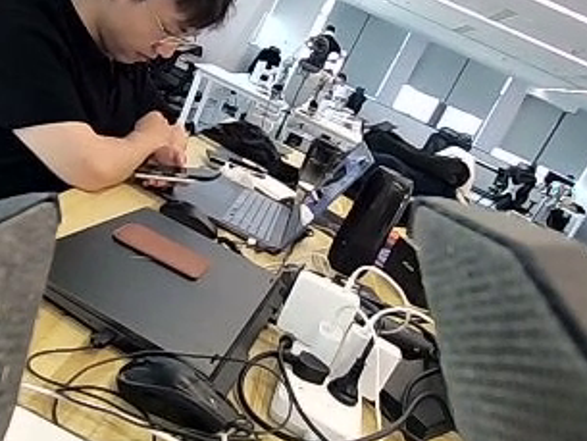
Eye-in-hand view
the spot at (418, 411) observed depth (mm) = 690
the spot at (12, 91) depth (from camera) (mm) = 858
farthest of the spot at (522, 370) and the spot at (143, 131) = spot at (143, 131)
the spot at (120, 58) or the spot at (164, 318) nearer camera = spot at (164, 318)
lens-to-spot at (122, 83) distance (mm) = 1039
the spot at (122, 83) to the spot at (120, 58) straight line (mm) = 62
